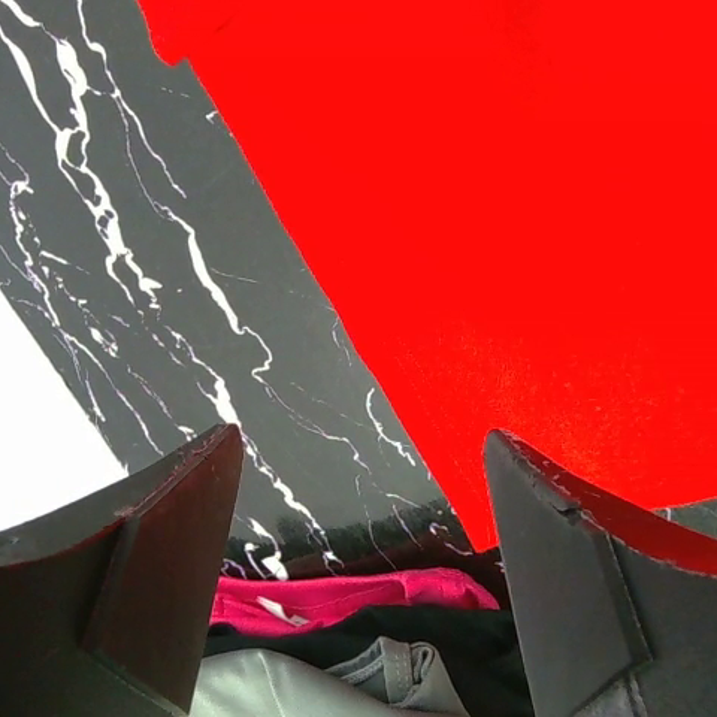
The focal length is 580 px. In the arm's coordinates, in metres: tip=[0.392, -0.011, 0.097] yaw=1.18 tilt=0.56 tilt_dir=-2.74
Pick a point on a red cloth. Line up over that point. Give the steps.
Red cloth: pixel (565, 212)
Spot straight below the gripper: (455, 321)
Offset right in the image ≈ 0.032 m
Offset up in the image ≈ 0.045 m
Image right, in the arm's axes = (cos(yaw), sin(yaw)) = (cos(1.18), sin(1.18)) = (0.381, 0.925)
Image up, in the arm's axes = (-sin(yaw), cos(yaw)) = (-0.925, 0.381)
Move = offset right · image right + offset up · image up = 0.032 · (0.381, 0.925) + 0.045 · (-0.925, 0.381) = (-0.029, 0.047) m
New position = tip + move = (0.392, -0.011) + (-0.029, 0.047) = (0.363, 0.036) m
Length of the move = √((-0.029)² + 0.047²) = 0.055 m
Lined up already (within 0.02 m)? 0.055 ≥ 0.02, so no
